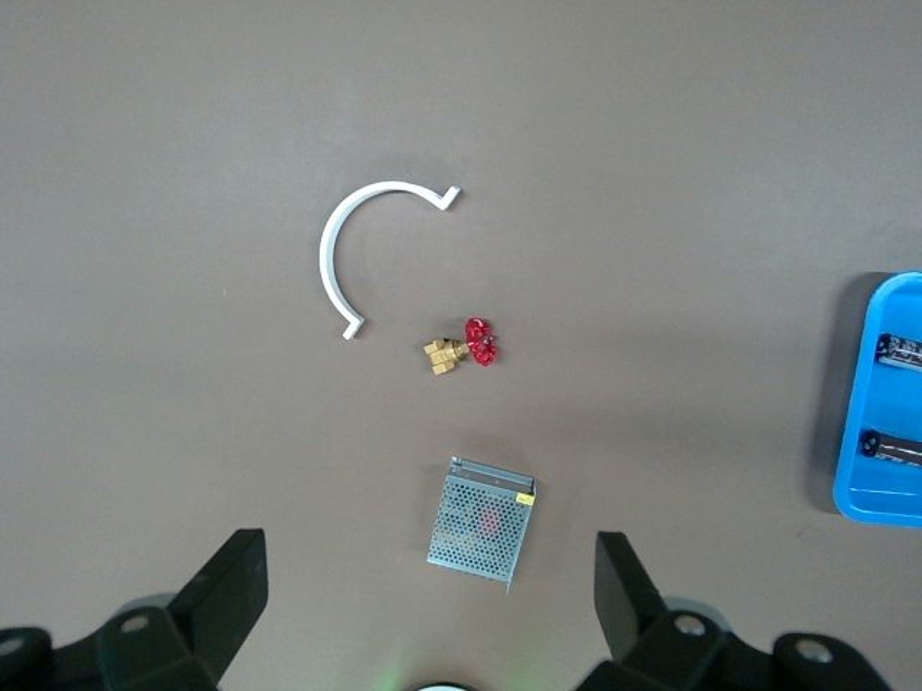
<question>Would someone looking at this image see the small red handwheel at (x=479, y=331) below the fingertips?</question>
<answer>No.</answer>
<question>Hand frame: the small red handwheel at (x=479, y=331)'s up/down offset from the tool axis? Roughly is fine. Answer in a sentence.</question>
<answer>According to the wrist camera, the small red handwheel at (x=479, y=331) sits relative to the claw's center line at 46 mm up.</answer>
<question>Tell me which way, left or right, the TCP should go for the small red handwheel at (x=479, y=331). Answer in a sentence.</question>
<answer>To reach the small red handwheel at (x=479, y=331), the hand has to go right.</answer>
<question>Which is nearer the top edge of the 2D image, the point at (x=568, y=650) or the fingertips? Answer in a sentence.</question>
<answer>The fingertips are closer to the top edge than the point at (x=568, y=650).</answer>
